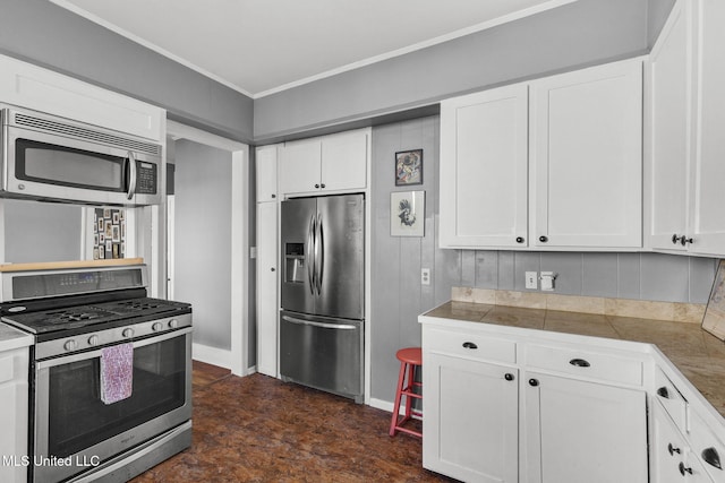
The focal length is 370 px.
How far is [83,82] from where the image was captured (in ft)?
7.08

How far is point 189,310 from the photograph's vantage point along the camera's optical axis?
228 centimetres

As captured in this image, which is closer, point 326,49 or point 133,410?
point 133,410

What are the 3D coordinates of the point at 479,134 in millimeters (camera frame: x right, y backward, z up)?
(706, -2213, 648)

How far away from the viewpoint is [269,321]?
3539 mm

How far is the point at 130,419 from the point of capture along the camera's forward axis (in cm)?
195

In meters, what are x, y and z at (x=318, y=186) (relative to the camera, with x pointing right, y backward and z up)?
(-0.38, -3.20, 0.48)

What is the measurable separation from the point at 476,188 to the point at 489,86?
2.11ft

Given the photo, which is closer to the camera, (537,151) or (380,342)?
(537,151)

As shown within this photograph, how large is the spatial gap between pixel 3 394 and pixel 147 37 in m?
2.20

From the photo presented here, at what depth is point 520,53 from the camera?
2.18 meters

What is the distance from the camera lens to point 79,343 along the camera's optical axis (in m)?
1.72

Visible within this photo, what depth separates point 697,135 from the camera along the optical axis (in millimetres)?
1320

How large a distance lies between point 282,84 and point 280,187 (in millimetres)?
900

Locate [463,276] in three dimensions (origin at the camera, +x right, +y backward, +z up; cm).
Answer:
(71, -258, -25)

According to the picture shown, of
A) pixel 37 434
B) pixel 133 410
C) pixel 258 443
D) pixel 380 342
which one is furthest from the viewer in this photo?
pixel 380 342

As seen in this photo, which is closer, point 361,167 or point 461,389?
point 461,389

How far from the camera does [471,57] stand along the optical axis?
7.65 ft

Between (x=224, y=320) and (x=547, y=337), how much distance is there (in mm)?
3231

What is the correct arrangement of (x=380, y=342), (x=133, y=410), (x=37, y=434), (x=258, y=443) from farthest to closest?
(x=380, y=342)
(x=258, y=443)
(x=133, y=410)
(x=37, y=434)

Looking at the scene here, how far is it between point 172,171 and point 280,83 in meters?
2.18

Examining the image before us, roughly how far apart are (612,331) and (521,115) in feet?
4.02

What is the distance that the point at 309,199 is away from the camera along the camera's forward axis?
126 inches
